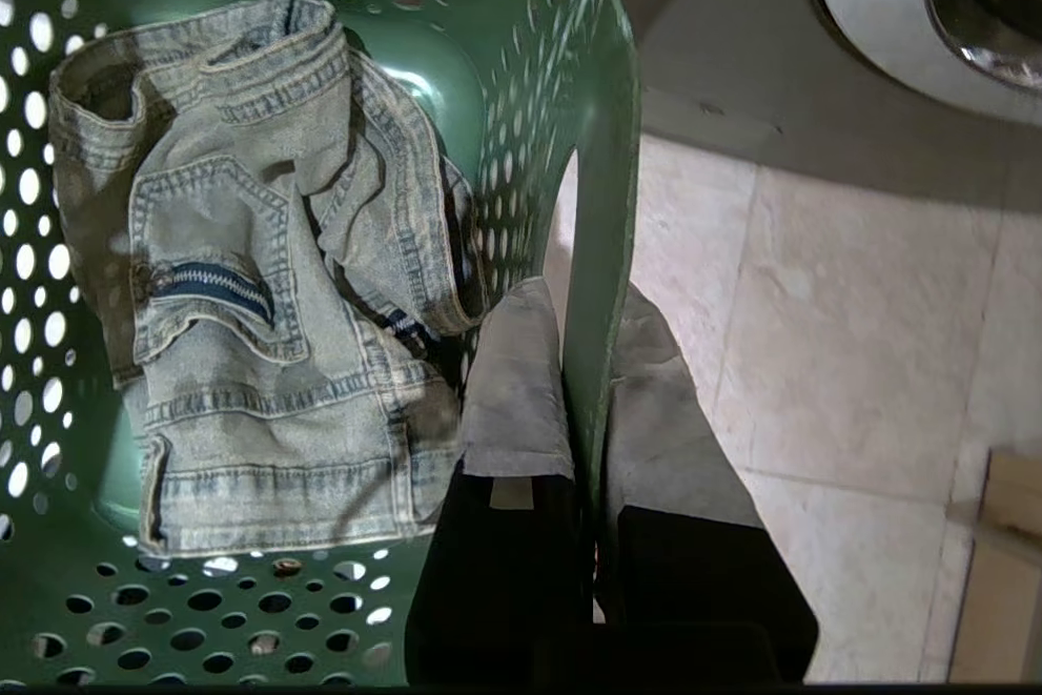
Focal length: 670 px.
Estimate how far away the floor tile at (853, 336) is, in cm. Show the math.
True size ≈ 34.4 cm
Opposite edges: (733, 314), (974, 359)
Apparent size = √((974 - 733)² + (359 - 314)²) = 245 px
Depth = focal length × true size / apparent size = 670 × 34.4 / 245 = 94.1 cm
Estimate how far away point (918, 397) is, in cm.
89.6
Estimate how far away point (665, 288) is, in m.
0.859
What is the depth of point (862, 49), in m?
0.467
